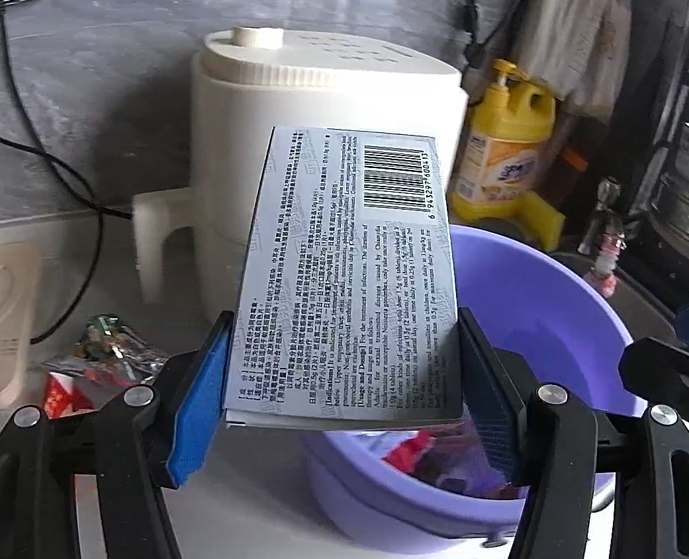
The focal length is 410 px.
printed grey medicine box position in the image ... (351, 280)
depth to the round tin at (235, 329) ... not in view
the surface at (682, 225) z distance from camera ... 44 cm
